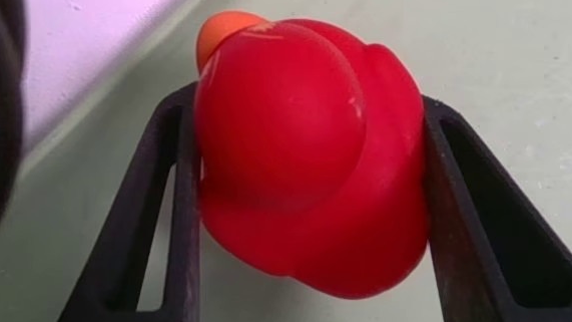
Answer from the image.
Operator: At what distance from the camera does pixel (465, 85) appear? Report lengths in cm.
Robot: ~15.2cm.
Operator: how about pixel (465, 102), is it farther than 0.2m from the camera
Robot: No.
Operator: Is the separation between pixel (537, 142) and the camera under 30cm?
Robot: Yes.
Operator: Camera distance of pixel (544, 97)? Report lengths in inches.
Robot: ~6.0in.
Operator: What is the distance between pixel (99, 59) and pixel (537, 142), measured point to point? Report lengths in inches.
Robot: ~4.1in.
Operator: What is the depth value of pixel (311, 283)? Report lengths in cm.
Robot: ~13.8cm.
